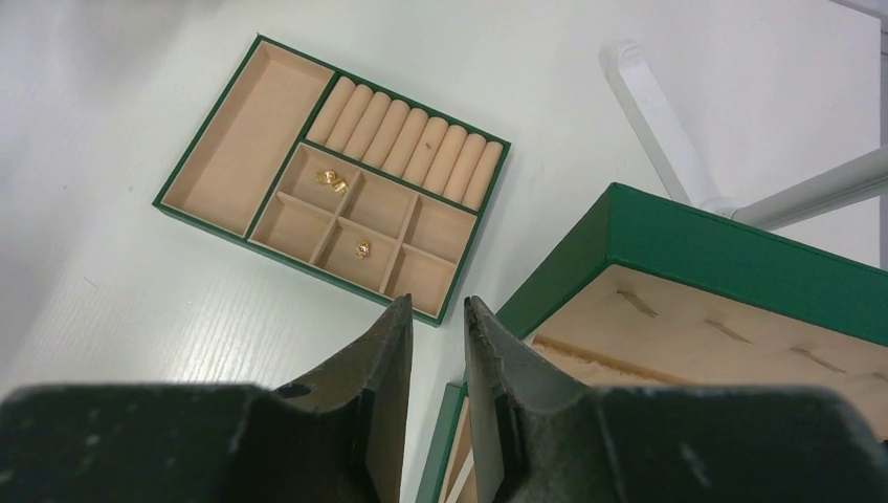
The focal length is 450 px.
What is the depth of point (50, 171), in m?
0.322
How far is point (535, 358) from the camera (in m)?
0.093
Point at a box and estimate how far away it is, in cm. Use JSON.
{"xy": [331, 173], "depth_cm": 34.4}
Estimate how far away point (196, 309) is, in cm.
31.5
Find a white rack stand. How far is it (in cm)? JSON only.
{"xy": [852, 182], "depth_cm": 24.8}
